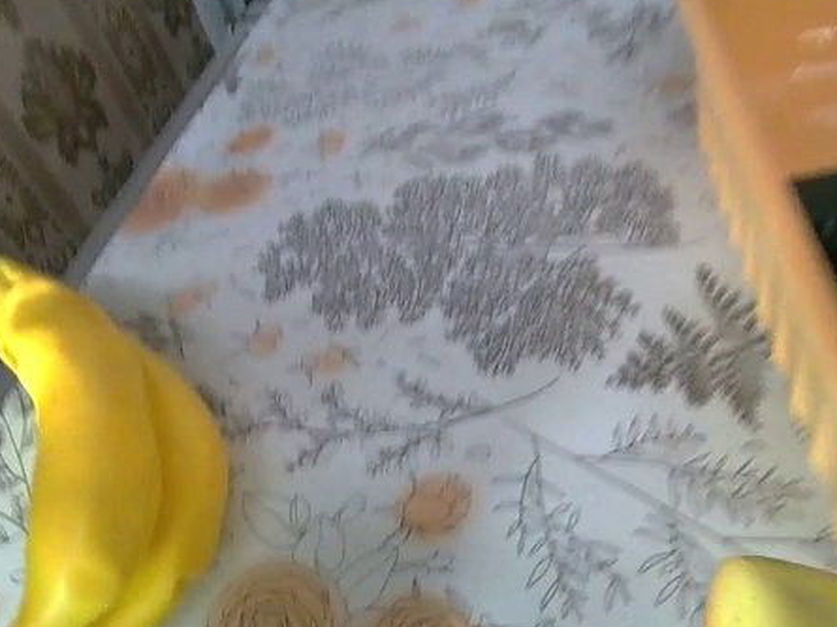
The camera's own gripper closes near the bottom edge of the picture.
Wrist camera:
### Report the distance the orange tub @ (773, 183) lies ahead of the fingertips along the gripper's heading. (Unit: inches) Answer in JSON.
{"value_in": 3.5}

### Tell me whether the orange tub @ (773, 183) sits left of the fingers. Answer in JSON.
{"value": false}

